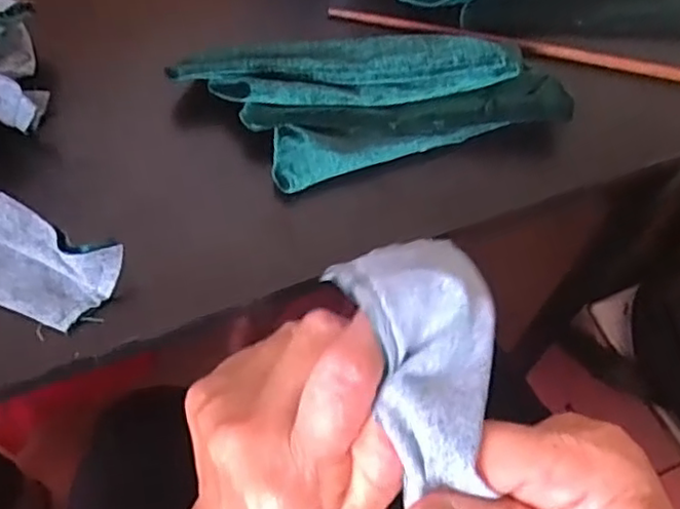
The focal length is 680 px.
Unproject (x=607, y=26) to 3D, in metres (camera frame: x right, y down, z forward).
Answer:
(0.175, -0.150, 0.443)

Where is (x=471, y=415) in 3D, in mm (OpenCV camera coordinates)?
(42, 51, 213)

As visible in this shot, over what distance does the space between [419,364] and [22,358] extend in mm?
183

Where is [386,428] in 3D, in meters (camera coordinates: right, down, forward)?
(0.016, 0.058, 0.225)

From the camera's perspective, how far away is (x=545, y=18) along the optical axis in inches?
17.20

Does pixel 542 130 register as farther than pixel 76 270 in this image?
Yes

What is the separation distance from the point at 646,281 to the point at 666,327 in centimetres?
4.8

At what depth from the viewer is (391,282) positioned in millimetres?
240

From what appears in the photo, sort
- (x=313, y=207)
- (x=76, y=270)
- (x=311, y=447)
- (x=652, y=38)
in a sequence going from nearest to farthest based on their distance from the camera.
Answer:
(x=311, y=447), (x=76, y=270), (x=313, y=207), (x=652, y=38)

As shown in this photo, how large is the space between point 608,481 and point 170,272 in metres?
0.22

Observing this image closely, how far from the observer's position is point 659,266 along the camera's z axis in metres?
0.65

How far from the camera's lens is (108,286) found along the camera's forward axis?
0.31 metres

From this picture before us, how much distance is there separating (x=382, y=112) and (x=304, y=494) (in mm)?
222

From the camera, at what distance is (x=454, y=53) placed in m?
0.37

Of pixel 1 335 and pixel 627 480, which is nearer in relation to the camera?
pixel 627 480

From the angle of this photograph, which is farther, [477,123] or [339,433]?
[477,123]

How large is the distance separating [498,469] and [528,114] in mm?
230

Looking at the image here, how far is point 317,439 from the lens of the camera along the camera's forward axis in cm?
21.9

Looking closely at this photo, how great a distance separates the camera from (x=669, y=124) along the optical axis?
0.42 meters

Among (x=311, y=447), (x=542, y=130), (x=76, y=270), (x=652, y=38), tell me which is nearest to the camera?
(x=311, y=447)

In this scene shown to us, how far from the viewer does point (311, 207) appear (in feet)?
1.18

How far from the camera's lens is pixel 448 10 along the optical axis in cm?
42.9
